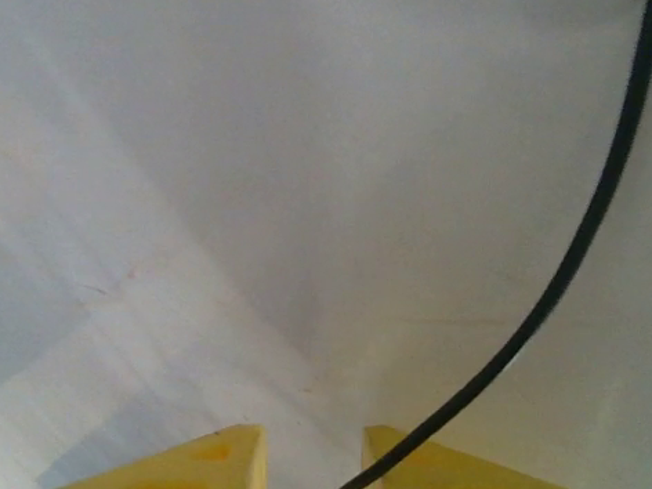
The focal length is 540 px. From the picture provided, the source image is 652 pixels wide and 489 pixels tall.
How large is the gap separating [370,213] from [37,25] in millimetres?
64

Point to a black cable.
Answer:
[586, 229]

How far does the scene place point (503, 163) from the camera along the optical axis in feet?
0.208

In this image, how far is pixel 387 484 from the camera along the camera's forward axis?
7.1cm

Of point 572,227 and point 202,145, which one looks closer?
point 572,227

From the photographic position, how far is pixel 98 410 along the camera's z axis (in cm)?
14.4

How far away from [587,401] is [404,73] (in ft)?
0.160

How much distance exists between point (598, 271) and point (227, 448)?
0.057m

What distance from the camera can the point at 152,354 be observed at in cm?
11.7

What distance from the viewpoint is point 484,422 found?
82 mm

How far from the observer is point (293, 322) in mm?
92

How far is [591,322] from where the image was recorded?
6.7 centimetres

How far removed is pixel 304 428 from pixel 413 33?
0.074 metres

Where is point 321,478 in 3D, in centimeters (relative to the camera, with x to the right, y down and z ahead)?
(-0.1, 4.8, 10.9)

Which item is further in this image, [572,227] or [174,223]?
[174,223]

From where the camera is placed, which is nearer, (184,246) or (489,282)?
(489,282)

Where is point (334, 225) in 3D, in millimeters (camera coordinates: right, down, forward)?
(1, -3, 79)

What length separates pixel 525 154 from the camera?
2.43 inches
